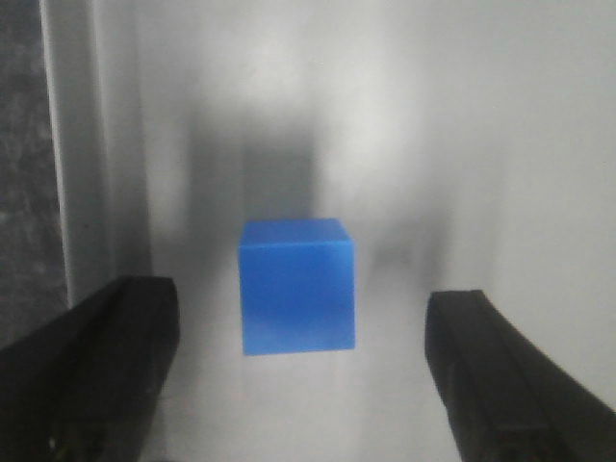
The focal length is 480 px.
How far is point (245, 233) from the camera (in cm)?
15.3
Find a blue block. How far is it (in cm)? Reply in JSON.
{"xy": [295, 262], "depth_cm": 14.0}
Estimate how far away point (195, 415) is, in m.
0.182
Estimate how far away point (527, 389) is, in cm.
8.1
